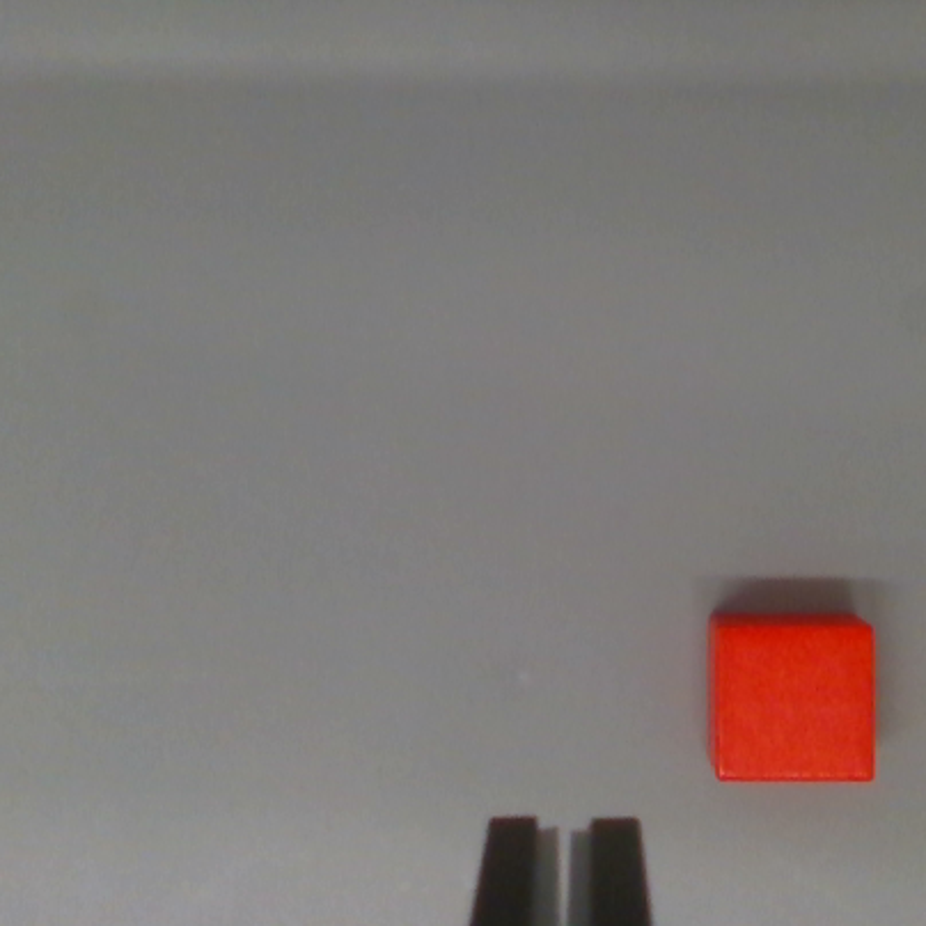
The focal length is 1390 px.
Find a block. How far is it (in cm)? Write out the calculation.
Position in the image: (791, 675)
Edge pixels: (791, 615), (791, 780)
Span in pixels = 780 - 615 = 165 px
Actual span ≈ 4.5 cm
Distance = focal length × actual span / span in pixels = 1390 × 4.5 / 165 = 37.9 cm
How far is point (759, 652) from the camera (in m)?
0.393
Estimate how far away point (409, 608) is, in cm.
41.1
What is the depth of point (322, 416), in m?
0.410
